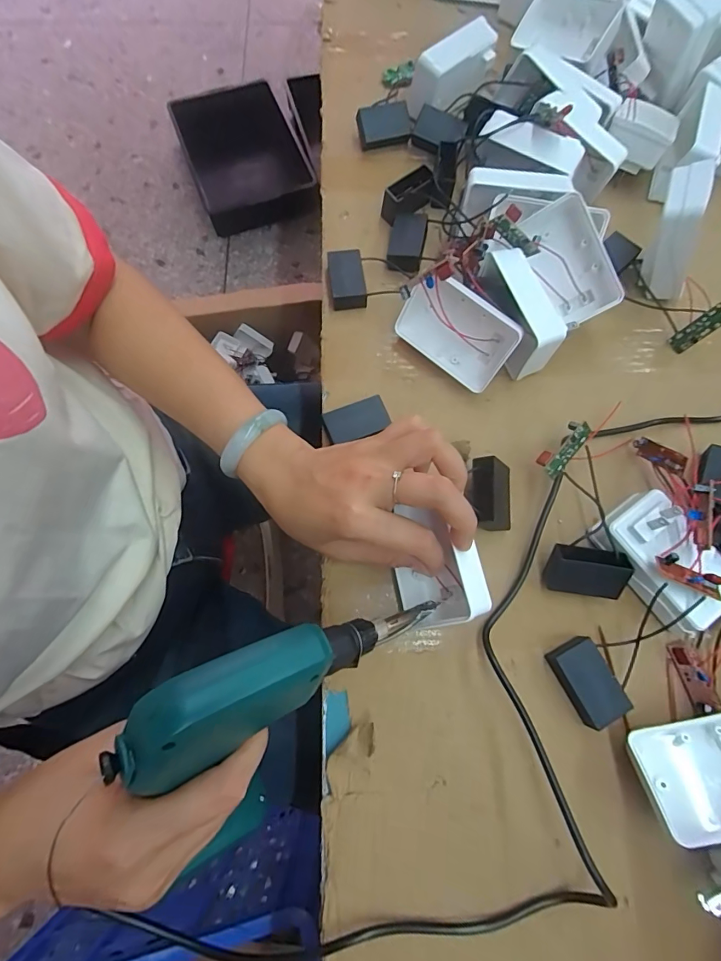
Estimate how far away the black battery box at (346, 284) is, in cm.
37.5
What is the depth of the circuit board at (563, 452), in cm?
31.4
